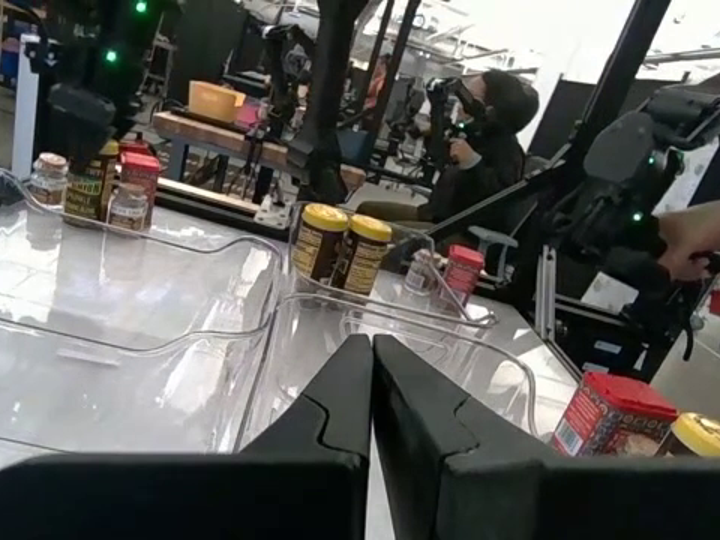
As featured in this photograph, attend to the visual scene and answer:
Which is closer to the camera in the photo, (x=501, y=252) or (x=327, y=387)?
(x=327, y=387)

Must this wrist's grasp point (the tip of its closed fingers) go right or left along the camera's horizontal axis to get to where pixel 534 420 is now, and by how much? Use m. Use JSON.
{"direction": "right", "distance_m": 0.164}

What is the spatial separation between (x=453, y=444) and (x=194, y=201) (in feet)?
2.590

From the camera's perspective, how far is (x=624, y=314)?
3.053 ft

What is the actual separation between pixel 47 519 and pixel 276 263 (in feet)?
2.049

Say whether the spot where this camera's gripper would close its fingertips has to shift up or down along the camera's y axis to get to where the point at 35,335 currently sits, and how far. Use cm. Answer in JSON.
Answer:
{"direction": "down", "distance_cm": 3.1}

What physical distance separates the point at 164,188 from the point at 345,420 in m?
0.805

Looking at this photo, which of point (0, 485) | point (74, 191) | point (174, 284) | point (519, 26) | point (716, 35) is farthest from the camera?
point (519, 26)

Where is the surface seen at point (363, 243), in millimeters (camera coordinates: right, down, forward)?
(3, -29, 531)

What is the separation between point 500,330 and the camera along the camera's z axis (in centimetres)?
68.4

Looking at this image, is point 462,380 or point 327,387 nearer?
point 327,387

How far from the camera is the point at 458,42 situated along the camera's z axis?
12.768 feet

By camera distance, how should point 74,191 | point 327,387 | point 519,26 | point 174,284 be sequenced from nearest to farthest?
point 327,387
point 174,284
point 74,191
point 519,26

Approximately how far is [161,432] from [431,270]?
1.606 feet

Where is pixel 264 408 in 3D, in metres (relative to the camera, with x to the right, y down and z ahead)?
(-0.073, 0.106, 0.367)

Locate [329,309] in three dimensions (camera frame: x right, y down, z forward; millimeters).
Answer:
(-37, 46, 566)

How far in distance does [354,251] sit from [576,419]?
26.6cm

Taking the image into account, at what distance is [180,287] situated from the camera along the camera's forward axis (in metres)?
0.510

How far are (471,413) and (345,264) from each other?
18.76 inches

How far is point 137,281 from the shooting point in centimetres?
49.4

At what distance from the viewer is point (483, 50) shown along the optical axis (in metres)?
3.935

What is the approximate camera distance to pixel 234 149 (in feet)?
5.851

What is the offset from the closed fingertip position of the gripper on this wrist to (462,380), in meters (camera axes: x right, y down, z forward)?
(0.103, 0.095, 0.405)

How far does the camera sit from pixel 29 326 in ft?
1.133

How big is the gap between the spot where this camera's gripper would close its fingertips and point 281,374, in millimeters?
324

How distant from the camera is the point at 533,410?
493 millimetres

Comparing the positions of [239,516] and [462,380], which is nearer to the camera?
[239,516]
